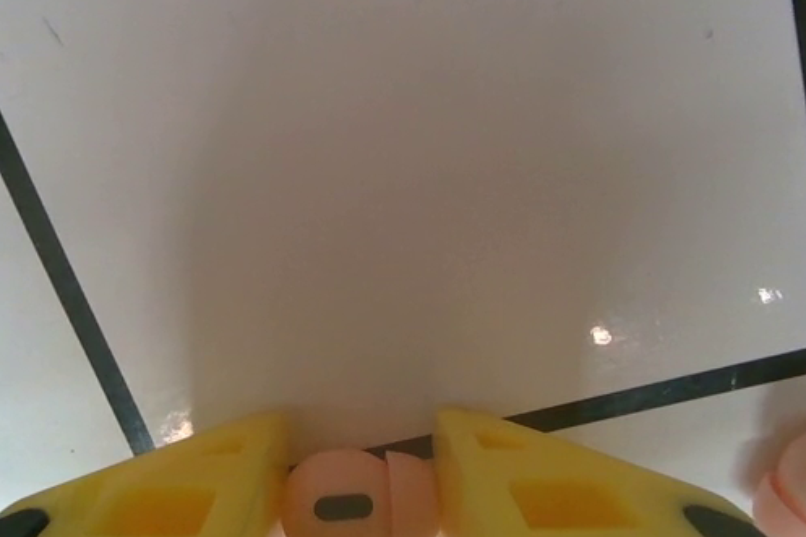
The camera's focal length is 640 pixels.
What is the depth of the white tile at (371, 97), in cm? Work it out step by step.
Actual span ≈ 9.7 cm
Opposite edges: (18, 145), (794, 40)
Span in pixels = √((794 - 18)² + (145 - 40)²) = 783 px
Distance = focal length · actual span / span in pixels = 640 · 9.7 / 783 = 7.9 cm
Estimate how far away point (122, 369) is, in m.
0.094
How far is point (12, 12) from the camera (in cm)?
8.0
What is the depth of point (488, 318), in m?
0.087
